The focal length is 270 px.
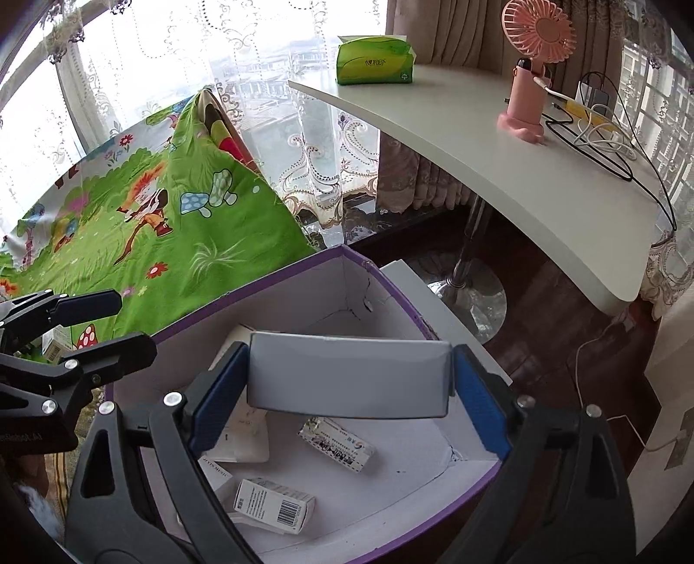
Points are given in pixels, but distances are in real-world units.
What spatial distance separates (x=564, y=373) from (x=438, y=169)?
0.938 metres

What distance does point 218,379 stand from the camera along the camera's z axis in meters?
0.081

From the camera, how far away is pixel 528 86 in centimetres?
19.5

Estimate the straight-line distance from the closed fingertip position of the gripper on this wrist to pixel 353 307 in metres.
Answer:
0.201

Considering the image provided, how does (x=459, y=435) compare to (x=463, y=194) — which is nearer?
(x=459, y=435)

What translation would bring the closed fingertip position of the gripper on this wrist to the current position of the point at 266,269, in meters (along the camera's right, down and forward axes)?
(-0.086, -0.037, 0.129)

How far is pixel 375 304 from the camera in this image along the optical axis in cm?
27.3

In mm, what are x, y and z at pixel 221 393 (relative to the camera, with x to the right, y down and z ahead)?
(-46, 44, 80)

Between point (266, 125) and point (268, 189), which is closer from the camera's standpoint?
point (268, 189)

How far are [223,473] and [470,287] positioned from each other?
96.1cm

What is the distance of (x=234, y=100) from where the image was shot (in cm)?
54.8

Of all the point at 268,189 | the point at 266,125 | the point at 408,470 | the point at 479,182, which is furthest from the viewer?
the point at 266,125

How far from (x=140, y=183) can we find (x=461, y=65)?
950 millimetres

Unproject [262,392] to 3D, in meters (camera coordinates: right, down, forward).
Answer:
(-0.034, 0.047, 0.091)

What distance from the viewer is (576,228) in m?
0.142

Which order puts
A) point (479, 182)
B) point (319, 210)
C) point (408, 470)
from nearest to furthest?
point (479, 182)
point (408, 470)
point (319, 210)

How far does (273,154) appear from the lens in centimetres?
72.0

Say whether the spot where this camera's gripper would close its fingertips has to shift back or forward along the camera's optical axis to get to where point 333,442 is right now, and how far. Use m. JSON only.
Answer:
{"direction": "forward", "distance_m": 0.092}

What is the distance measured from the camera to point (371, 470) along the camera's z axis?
218mm

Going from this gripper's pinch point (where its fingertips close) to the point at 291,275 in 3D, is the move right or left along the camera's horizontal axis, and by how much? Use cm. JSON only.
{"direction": "left", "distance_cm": 5.8}

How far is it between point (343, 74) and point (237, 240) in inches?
12.71

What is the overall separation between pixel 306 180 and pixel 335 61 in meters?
0.394

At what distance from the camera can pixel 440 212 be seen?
108.5cm

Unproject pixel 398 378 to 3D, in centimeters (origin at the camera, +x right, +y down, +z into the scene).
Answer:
(1.7, 3.9, 9.0)

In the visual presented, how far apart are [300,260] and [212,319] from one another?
0.105 meters

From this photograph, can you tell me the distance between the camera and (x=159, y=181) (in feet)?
1.319

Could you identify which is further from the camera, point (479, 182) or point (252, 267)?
point (252, 267)
